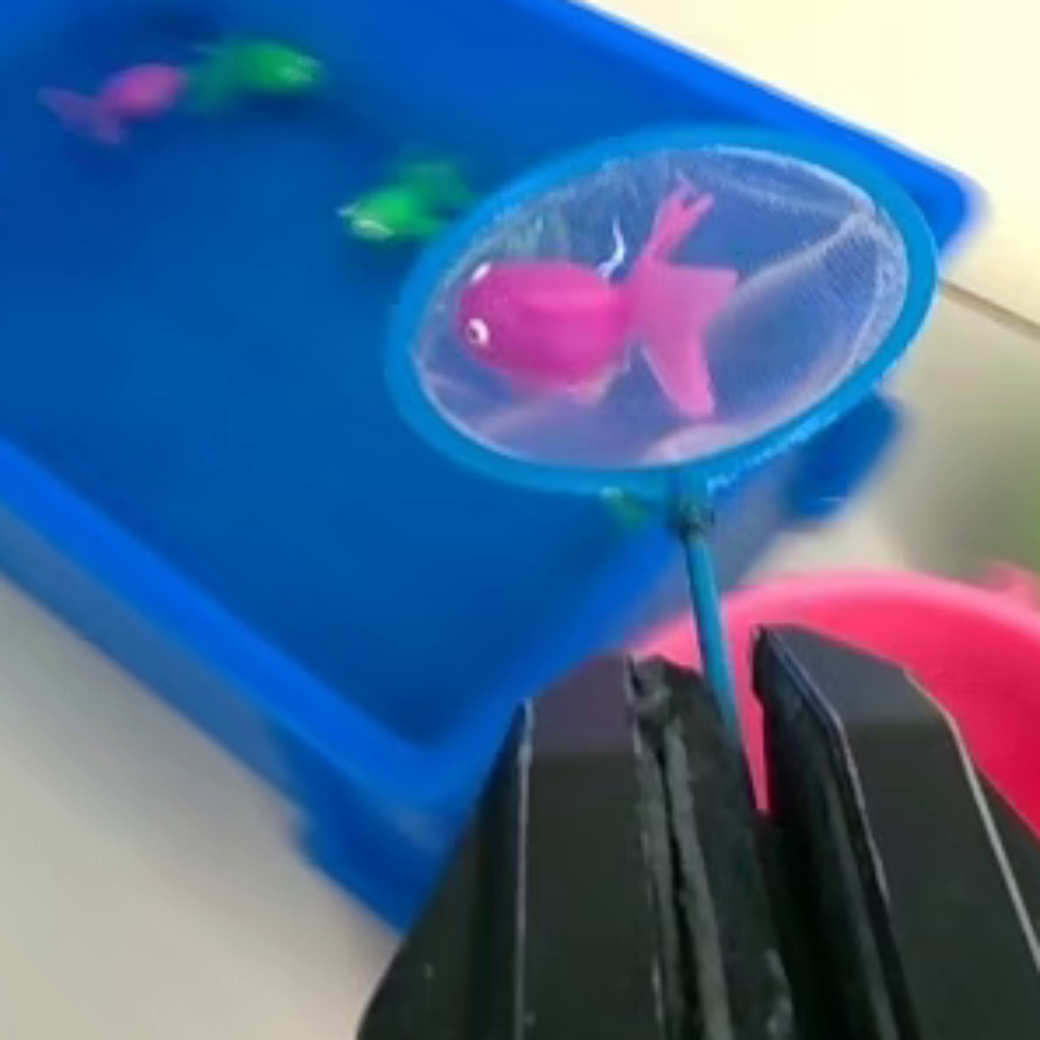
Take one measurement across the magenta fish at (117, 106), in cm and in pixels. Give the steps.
Actual size ≈ 3.6 cm
Opposite edges: (63, 121), (182, 90)
Size in pixels = sqrt((182 - 63)^2 + (121 - 90)^2) = 123 px
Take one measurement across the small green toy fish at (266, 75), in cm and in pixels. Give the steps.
Actual size ≈ 4.1 cm
Opposite edges: (190, 75), (323, 75)
Size in pixels = 323 - 190 = 133 px
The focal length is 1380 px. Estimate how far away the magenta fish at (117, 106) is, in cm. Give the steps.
Depth = focal length * actual size / size in pixels = 1380 * 3.6 / 123 = 40.4 cm
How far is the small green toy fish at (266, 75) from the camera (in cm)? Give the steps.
Depth = focal length * actual size / size in pixels = 1380 * 4.1 / 133 = 42.5 cm
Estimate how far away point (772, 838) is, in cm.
7.3
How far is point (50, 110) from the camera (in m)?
0.406
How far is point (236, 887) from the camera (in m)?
0.289
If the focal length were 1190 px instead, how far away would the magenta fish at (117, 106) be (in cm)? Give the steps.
Depth = focal length * actual size / size in pixels = 1190 * 3.6 / 123 = 34.8 cm
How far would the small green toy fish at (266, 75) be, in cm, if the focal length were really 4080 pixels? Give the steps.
Depth = focal length * actual size / size in pixels = 4080 * 4.1 / 133 = 125.8 cm
